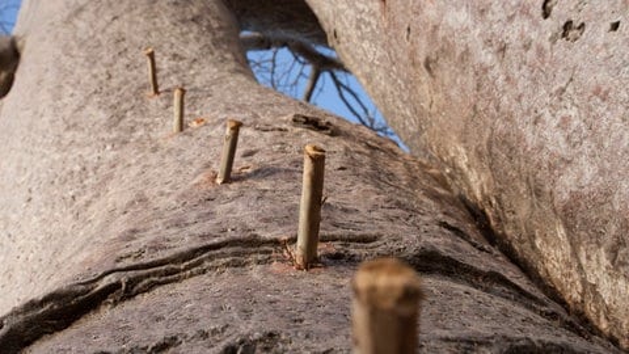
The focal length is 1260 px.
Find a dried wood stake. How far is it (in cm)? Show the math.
Pixel: (311, 206)
Opposite edges: (304, 268), (316, 146)
Size in pixels = sqrt((316 - 304)^2 + (268 - 146)^2) = 123 px
Real size ≈ 15.0 cm
Distance = focal length * real size / size in pixels = 1260 * 15.0 / 123 = 153.7 cm
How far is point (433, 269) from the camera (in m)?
1.709
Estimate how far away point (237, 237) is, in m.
1.671
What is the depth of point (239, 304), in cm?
146.6
